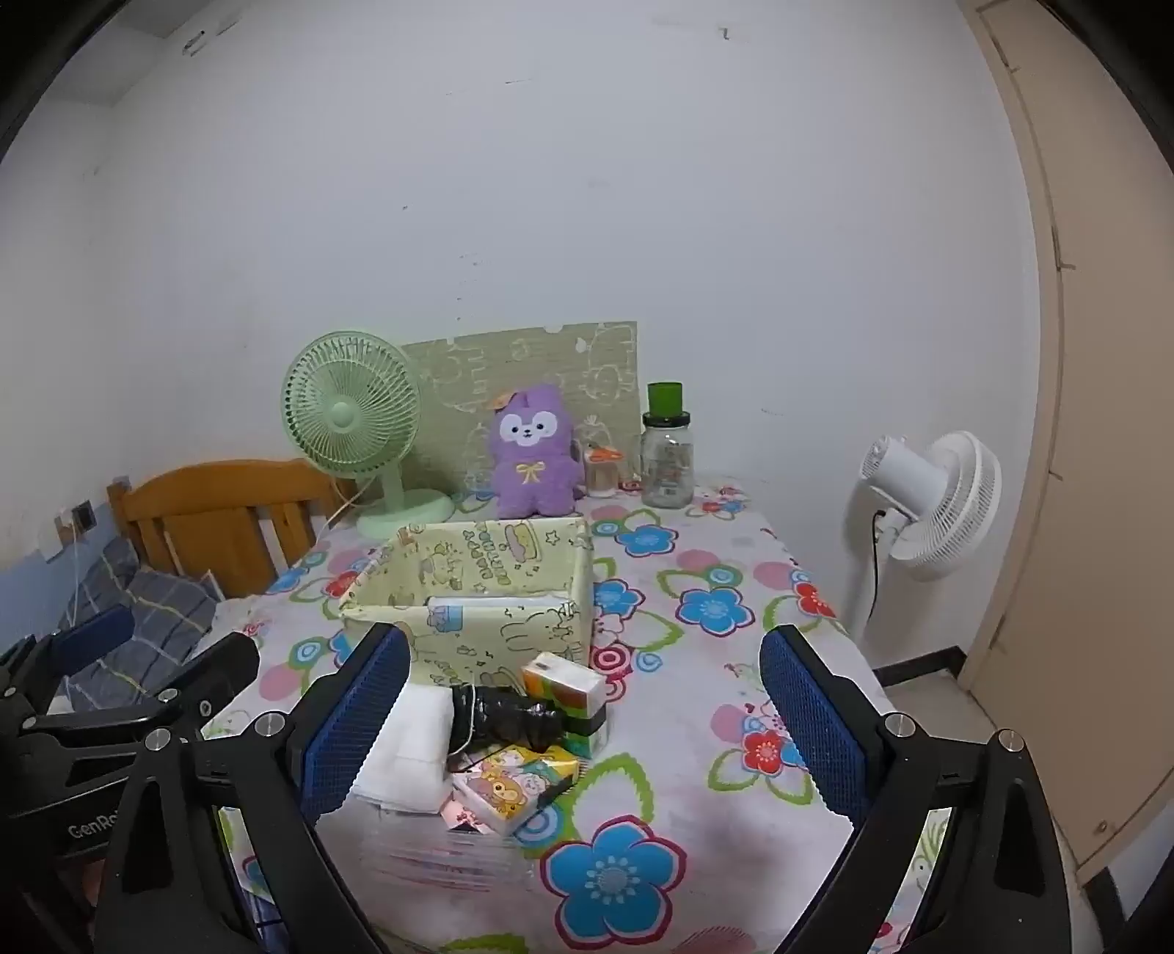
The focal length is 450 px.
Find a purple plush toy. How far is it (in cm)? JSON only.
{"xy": [531, 456], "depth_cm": 68.5}
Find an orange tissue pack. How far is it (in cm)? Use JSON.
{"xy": [565, 682], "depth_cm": 27.7}
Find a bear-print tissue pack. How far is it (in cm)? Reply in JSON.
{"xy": [513, 789], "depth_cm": 23.4}
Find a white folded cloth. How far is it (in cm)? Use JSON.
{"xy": [412, 742], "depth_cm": 24.7}
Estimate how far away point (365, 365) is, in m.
0.539
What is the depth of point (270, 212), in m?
0.608
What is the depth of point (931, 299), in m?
0.670
